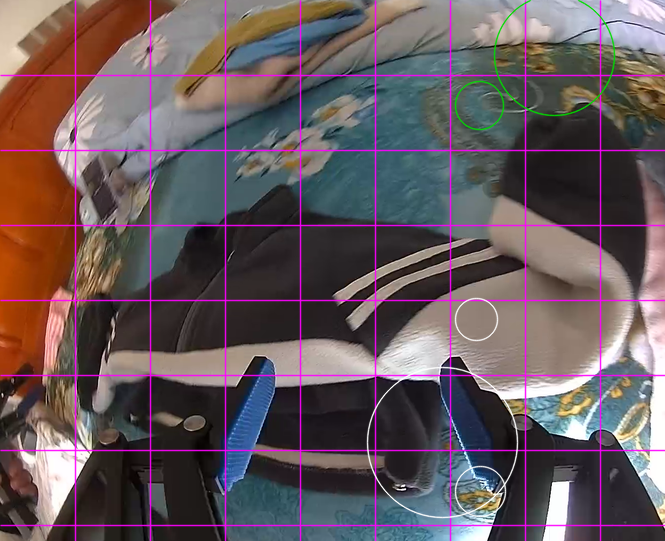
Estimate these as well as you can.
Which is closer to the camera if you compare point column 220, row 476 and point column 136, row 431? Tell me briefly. Should be point column 220, row 476.
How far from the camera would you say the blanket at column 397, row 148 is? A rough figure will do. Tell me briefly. It's roughly 0.30m from the lens.
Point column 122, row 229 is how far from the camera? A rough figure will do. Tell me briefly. Depth: 0.56m.
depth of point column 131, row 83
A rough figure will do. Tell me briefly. Depth: 0.58m.
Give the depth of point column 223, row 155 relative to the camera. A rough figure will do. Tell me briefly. The depth is 0.46m.
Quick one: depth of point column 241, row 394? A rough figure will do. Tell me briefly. It's 0.09m away.
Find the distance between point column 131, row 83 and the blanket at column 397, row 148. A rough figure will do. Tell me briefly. That's roughly 0.76m.
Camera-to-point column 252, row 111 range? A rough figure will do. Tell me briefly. I'd estimate 0.46m.
